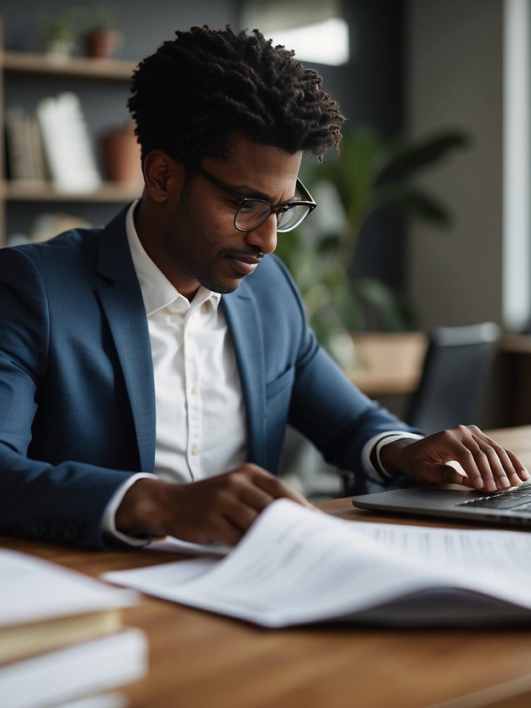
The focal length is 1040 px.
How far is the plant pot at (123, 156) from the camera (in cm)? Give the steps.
Edge pixels: (125, 122), (136, 189)
True size ≈ 32.5 cm
Size in pixels = √((136 - 125)² + (189 - 122)²) = 68 px
Depth = focal length · true size / size in pixels = 1040 · 32.5 / 68 = 497.1 cm
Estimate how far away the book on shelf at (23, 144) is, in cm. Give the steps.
Edge pixels: (21, 107), (27, 182)
True size ≈ 34.6 cm
Size in pixels = √((27 - 21)² + (182 - 107)²) = 75 px
Depth = focal length · true size / size in pixels = 1040 · 34.6 / 75 = 479.8 cm
